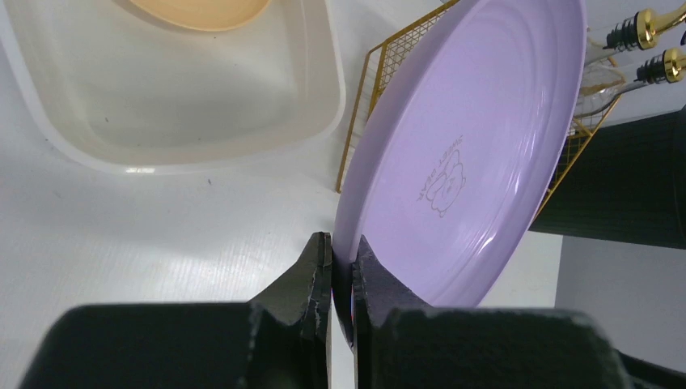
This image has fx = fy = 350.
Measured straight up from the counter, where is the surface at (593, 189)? It's 16.3 cm up.
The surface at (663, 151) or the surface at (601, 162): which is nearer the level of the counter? The surface at (601, 162) is lower.
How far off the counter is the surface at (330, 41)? It's 7.9 cm up.
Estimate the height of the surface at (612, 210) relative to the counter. It's 17.8 cm up.
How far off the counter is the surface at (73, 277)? It's 0.0 cm up.
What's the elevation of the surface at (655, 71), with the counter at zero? Its height is 26.5 cm.
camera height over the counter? It's 39.8 cm up.
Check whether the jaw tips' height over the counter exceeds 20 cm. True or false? true
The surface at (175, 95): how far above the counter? Its height is 0.0 cm.
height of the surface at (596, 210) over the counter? Its height is 15.8 cm.
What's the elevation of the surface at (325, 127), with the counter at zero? It's 7.9 cm up.
